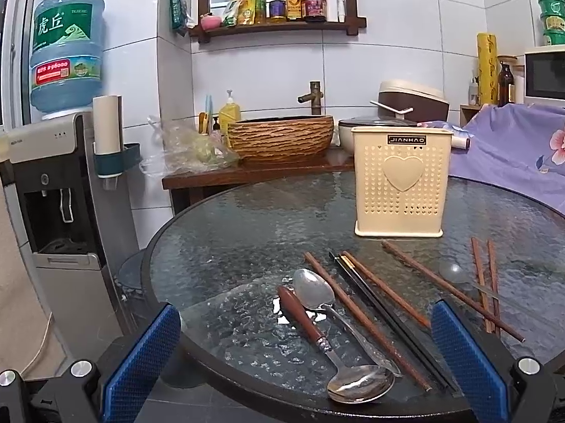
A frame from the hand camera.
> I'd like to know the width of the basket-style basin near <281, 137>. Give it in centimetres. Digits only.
14.4
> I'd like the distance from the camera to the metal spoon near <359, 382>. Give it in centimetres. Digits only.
18.9
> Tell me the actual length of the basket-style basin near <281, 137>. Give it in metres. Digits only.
0.365
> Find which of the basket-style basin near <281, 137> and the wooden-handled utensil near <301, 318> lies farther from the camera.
basket-style basin
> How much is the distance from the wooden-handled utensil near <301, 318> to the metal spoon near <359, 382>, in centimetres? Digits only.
9.7
